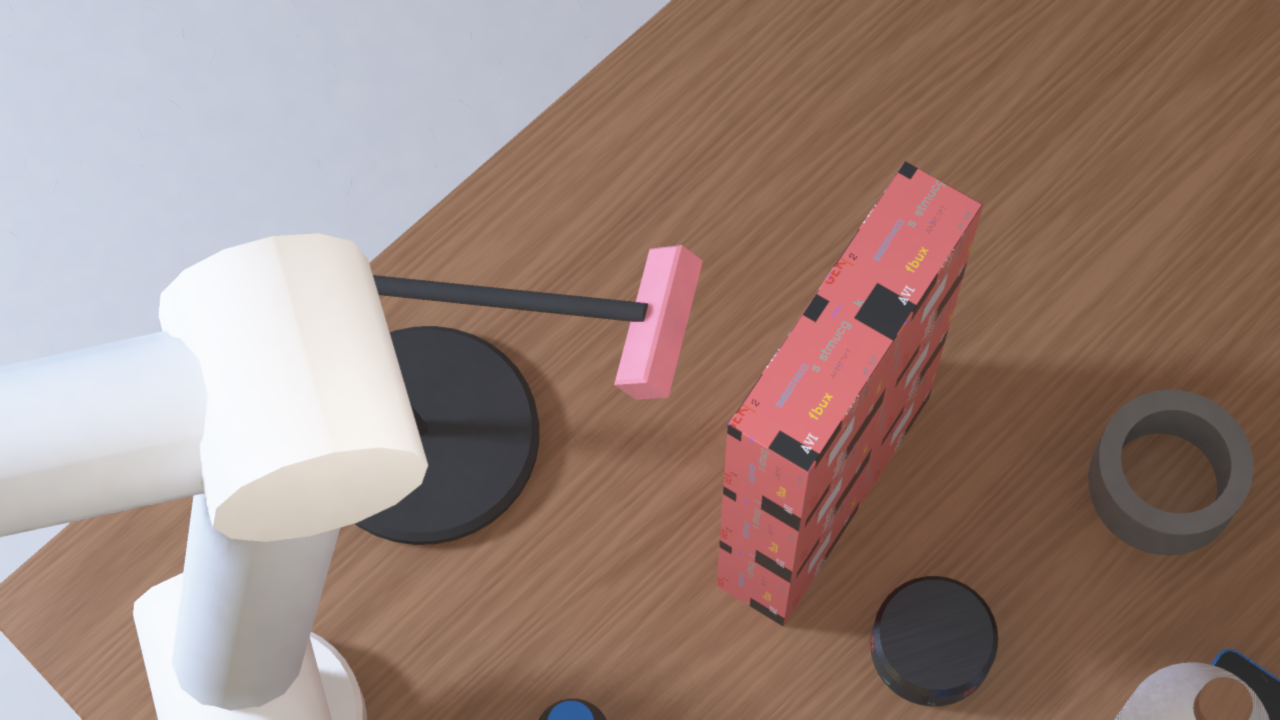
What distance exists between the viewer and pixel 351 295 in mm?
1152

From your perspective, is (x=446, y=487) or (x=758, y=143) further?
(x=758, y=143)

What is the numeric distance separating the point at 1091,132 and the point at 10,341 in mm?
1372

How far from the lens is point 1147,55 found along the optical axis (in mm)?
1876

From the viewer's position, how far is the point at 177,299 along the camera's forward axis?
3.777ft

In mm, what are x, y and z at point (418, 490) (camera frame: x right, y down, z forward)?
(-156, 92, 1733)

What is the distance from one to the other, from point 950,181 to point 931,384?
0.183m

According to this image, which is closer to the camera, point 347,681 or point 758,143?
point 347,681

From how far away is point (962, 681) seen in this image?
5.450ft

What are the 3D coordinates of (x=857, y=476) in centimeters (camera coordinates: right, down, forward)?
(14.4, 7.7, 163.3)

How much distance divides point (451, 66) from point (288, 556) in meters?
1.659

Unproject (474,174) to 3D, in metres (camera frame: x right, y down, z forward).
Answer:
(-0.124, -0.139, 1.844)

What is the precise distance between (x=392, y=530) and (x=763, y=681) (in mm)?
278

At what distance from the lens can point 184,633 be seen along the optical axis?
1.426m

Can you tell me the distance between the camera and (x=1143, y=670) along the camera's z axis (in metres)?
1.699

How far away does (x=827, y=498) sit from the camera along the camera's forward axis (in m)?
1.552

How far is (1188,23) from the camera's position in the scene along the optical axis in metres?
1.886

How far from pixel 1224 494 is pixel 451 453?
1.763ft

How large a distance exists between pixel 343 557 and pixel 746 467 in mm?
389

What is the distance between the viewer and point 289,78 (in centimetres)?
285.7
